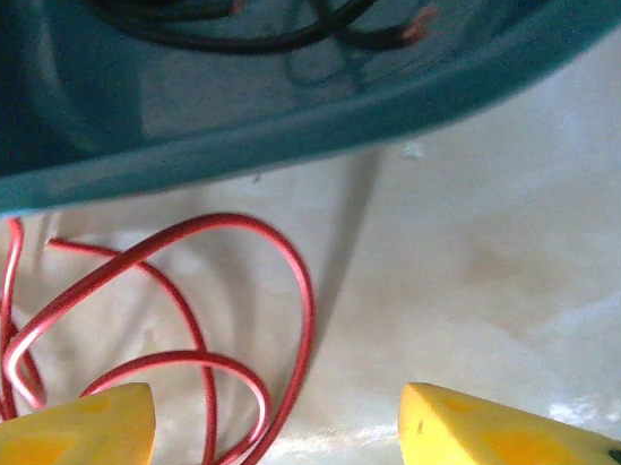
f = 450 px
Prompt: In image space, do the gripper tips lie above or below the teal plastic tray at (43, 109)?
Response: below

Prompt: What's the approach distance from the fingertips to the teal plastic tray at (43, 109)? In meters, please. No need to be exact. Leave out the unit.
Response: 0.07

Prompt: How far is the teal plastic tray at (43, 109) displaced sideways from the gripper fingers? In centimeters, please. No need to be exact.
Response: left: 7

